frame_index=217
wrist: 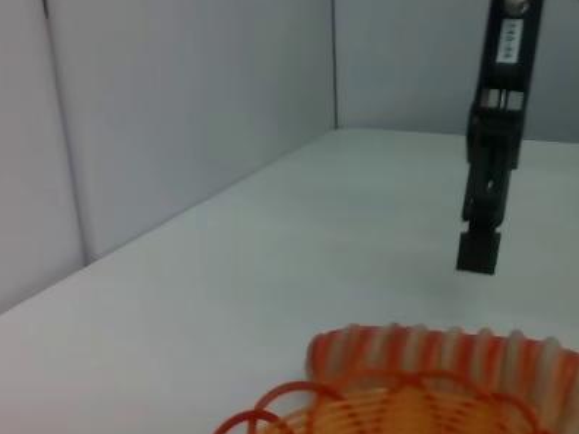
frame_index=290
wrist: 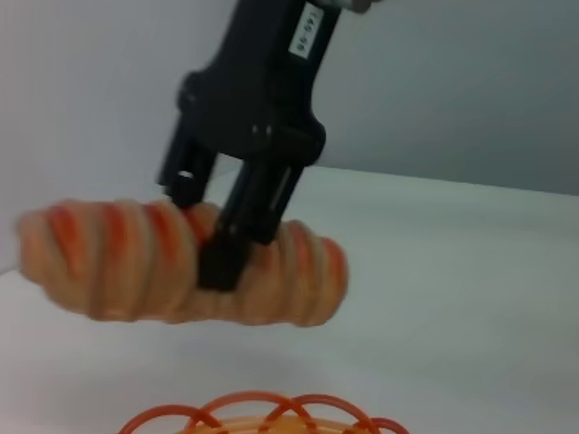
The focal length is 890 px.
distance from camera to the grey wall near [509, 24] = 88 cm
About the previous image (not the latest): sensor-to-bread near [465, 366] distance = 40 cm
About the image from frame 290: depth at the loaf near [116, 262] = 33 cm
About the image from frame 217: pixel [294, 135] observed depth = 87 cm
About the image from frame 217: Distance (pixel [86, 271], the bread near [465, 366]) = 31 cm
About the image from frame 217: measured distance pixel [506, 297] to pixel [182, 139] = 29 cm
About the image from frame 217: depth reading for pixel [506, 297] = 54 cm
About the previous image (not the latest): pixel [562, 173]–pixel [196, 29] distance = 33 cm
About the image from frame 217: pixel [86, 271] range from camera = 62 cm
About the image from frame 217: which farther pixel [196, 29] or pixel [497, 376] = Pixel [196, 29]
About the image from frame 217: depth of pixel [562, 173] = 75 cm
